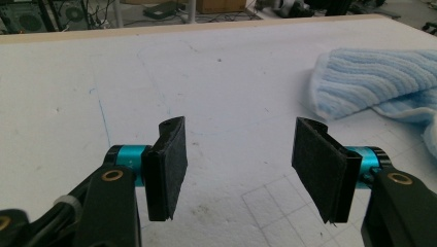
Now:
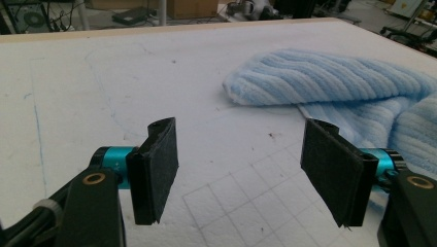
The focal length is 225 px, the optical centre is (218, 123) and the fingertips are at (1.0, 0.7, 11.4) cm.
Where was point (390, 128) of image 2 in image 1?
out of view
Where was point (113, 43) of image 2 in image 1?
[161, 41]
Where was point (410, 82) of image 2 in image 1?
out of view
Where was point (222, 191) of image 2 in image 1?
[278, 193]
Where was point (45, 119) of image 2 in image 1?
[110, 114]
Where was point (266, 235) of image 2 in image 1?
[326, 240]
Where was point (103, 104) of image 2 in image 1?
[158, 101]
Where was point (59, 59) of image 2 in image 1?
[114, 55]
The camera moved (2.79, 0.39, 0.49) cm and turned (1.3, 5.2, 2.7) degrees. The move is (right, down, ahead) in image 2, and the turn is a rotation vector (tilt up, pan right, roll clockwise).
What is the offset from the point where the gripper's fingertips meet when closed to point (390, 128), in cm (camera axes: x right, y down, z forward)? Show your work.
Match in image 1: out of view, so can't triangulate
Depth ≈ 20.2 cm
Right of the camera ≈ 15.6 cm
Down from the camera ≈ 0.5 cm
Offset = (right, down, depth) − fingertips = (15.6, 0.5, 20.2) − (1.0, 0.7, 11.4) = (14.6, -0.2, 8.8) cm
Between the fingers? no
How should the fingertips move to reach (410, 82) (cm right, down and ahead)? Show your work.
Match in image 1: out of view, so can't triangulate
Depth ≈ 22.4 cm
Right of the camera ≈ 19.4 cm
Down from the camera ≈ -4.1 cm
Offset = (right, down, depth) − fingertips = (19.4, -4.1, 22.4) − (1.0, 0.7, 11.4) = (18.4, -4.8, 11.0) cm
Between the fingers? no
